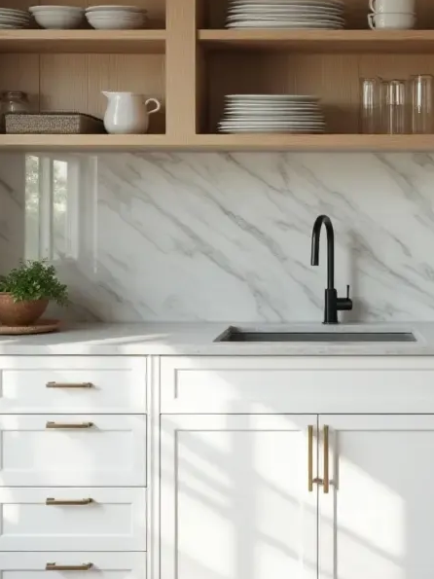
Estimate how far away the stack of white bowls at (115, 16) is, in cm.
317.6
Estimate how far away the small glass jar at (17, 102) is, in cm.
327.5
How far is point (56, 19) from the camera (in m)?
3.182
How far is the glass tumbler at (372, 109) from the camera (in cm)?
325.4
